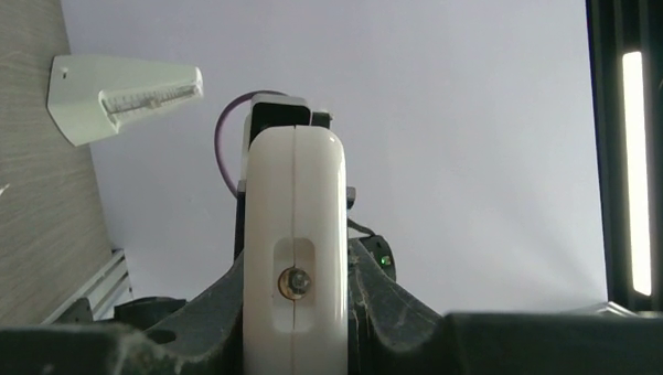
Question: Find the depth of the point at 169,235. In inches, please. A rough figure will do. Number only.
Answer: 33

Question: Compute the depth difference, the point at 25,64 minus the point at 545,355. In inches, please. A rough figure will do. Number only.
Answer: 21

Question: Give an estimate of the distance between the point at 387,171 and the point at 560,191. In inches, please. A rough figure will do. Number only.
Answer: 14

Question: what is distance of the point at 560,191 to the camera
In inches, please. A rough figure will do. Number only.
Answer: 38

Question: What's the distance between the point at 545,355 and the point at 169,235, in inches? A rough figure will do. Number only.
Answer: 34

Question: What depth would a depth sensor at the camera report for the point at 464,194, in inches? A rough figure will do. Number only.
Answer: 36

